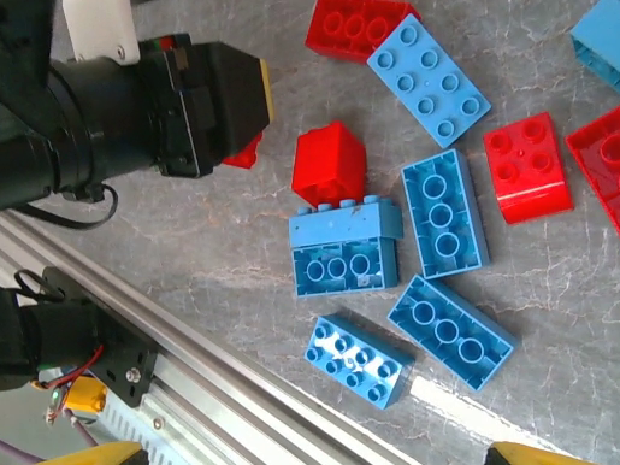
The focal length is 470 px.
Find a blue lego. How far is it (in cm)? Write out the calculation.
Location: (448, 328)
Edges: (406, 291), (499, 368)
Size in the image = √((499 − 406)² + (368 − 291)²) = 121 px
True size ≈ 6.3 cm
Depth = focal length × true size / size in the image = 470 × 6.3 / 121 = 24.5 cm
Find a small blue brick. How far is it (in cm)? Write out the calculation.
Location: (411, 60)
Edges: (388, 37), (468, 127)
Size in the image = √((468 − 388)² + (127 − 37)²) = 120 px
True size ≈ 6.3 cm
Depth = focal length × true size / size in the image = 470 × 6.3 / 120 = 24.7 cm
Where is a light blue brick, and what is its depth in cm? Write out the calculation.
Location: (450, 243)
Edges: (431, 158), (458, 273)
Size in the image = √((458 − 431)² + (273 − 158)²) = 118 px
True size ≈ 6.4 cm
Depth = focal length × true size / size in the image = 470 × 6.4 / 118 = 25.5 cm
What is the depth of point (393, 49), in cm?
24.6
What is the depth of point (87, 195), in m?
0.232
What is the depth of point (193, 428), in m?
0.404
